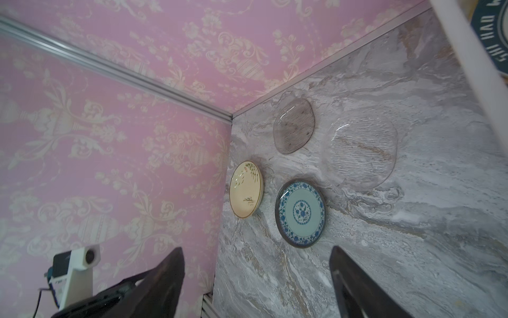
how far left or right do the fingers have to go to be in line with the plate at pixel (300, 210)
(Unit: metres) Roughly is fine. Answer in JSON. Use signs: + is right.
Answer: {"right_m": 0.12}
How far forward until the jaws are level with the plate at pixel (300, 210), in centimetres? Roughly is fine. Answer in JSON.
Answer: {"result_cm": 28}
